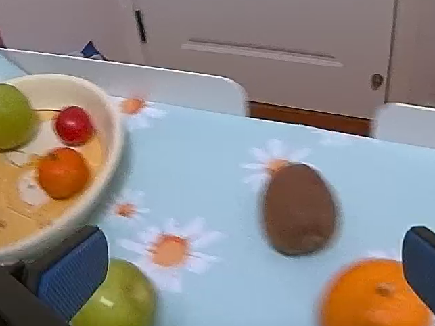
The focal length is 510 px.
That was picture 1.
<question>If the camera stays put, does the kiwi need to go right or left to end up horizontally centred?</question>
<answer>left</answer>
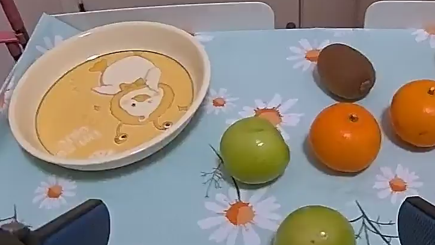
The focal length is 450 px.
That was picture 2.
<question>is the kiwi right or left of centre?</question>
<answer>right</answer>
